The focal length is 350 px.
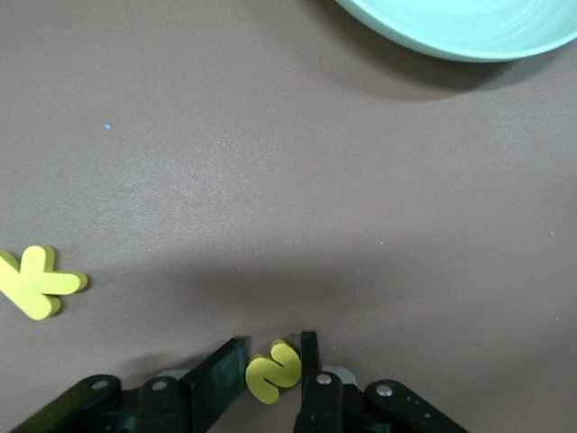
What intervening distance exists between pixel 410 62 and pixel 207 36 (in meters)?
0.103

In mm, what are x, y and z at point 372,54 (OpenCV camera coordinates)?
(42, -85, 178)

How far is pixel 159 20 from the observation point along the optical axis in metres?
0.159

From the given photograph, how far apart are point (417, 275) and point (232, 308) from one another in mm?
92

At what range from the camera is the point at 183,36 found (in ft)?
0.528

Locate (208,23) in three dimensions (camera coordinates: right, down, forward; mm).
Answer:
(-39, -93, 164)

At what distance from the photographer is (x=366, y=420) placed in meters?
0.104

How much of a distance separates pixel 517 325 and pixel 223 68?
19.8 cm

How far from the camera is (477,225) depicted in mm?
181

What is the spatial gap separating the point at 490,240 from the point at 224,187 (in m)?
0.139

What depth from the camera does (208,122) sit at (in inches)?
6.31

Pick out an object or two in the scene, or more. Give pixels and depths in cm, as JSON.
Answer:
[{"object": "pale green plate", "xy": [470, 26], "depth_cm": 17.8}]

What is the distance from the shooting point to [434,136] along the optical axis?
0.592 ft

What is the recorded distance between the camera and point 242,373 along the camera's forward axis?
0.151 m

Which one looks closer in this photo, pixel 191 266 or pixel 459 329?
pixel 191 266

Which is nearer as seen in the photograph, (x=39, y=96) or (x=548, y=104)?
(x=39, y=96)

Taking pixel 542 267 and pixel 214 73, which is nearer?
pixel 214 73

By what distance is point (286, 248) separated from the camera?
6.40 inches
